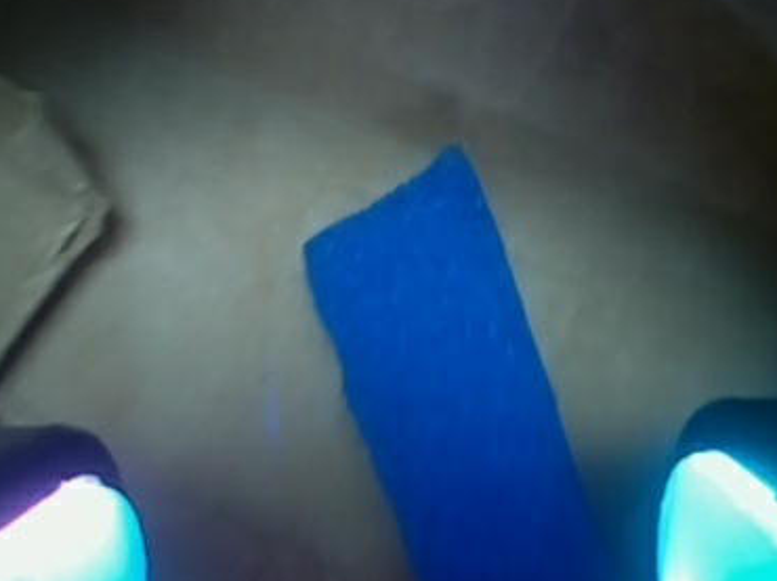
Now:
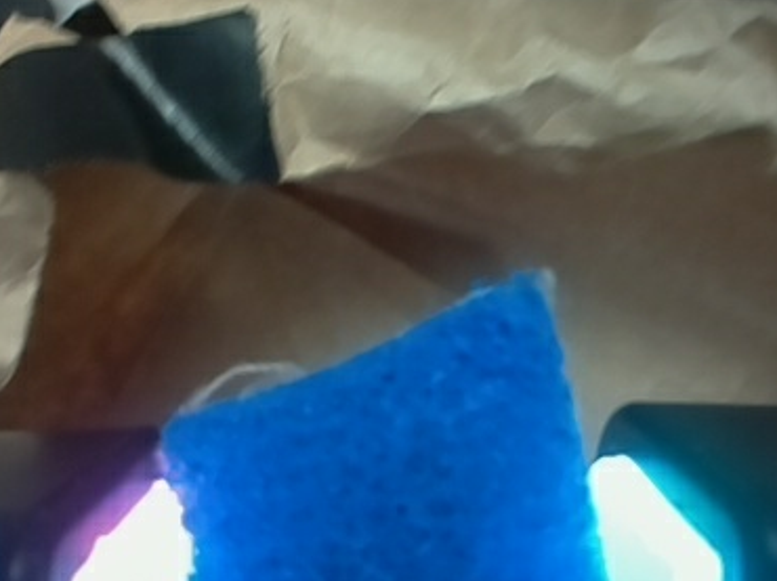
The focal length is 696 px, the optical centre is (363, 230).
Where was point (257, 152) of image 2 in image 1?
out of view
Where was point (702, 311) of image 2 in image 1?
[372, 79]
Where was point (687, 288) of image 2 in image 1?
[348, 45]
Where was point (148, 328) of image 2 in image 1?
out of view
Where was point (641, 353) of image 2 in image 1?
[296, 149]
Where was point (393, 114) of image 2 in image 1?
out of view
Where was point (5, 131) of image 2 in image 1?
out of view
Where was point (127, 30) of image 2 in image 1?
out of view
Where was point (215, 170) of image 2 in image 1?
out of view
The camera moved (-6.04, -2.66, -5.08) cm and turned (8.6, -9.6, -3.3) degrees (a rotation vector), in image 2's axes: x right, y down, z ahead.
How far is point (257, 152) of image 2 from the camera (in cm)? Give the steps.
In image 1: out of view, so can't triangulate
Depth: about 9.4 cm
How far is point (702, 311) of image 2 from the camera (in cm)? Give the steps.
In image 1: (372, 79)
Lens distortion: small
With the camera's turn undone = (372, 79) rotated by (-8.6, 9.6, 3.3) degrees = (494, 188)
Shift in x = 494 - 702 = -208 px
Pixels from centre = 494 - 363 = 131 px
Depth = (focal length * move right - pixels from centre * move ahead) / shift = (696 * (-6.04) - 131 * (-5.08)) / (-208) = (-4203.84 - (-665.48)) / (-208) = -3538.36 / (-208) = 17.0 cm
